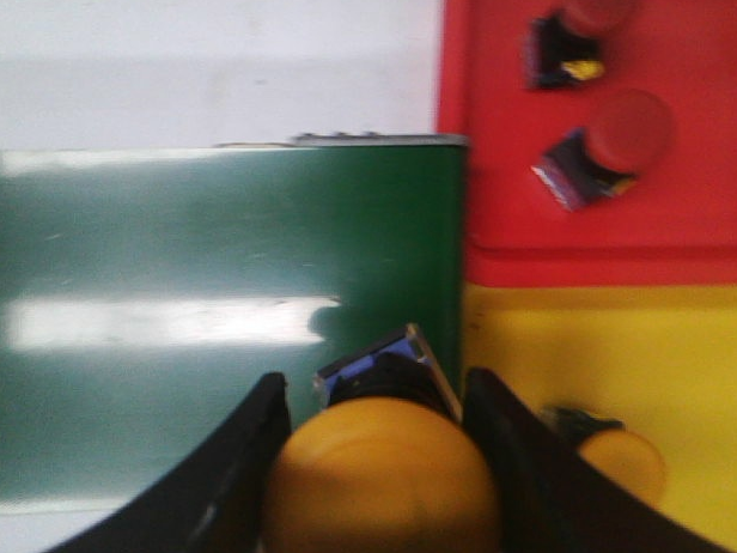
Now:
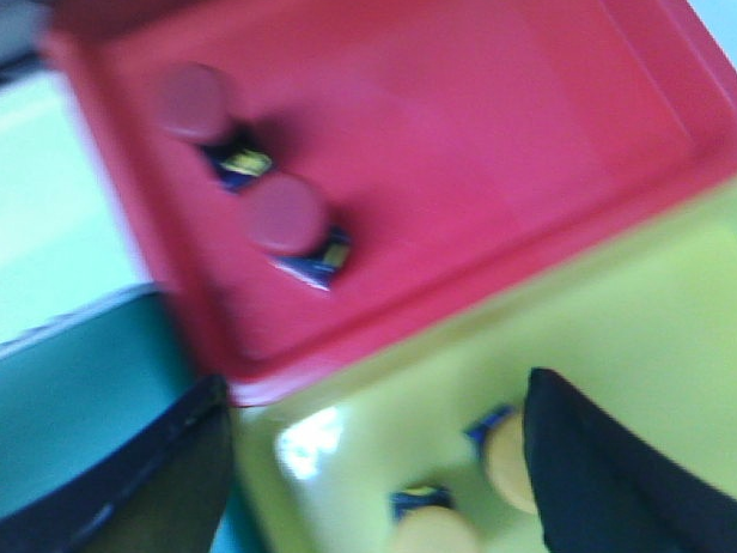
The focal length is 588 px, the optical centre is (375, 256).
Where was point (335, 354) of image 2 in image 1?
[568, 270]
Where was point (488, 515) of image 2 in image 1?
hidden
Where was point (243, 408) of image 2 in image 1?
[469, 282]
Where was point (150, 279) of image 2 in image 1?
[428, 130]
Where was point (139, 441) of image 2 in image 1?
on the gripper
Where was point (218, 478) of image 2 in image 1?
on the gripper
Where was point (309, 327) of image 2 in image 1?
[532, 235]
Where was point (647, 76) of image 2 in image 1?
out of view
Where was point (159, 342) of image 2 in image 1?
[451, 192]
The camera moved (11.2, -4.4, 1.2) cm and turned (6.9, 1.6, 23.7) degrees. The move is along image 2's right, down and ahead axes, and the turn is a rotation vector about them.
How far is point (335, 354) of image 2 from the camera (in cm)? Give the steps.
In image 1: (568, 270)
Lens distortion: small
Without the rotation = (568, 270) rotated by (-6.9, -1.6, -23.7) degrees = (555, 264)
Disparity in x = 555 - 335 = 220 px
Pixels from centre = 555 - 375 = 180 px
Depth = (focal length * move right - pixels from centre * move ahead) / disparity = (588 * 11.2 - 180 * 1.2) / 220 = (6585.6 - 216) / 220 = 6369.6 / 220 = 29.0 cm
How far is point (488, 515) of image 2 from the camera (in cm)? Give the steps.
In image 1: hidden, so can't triangulate
Depth ≈ 30.1 cm
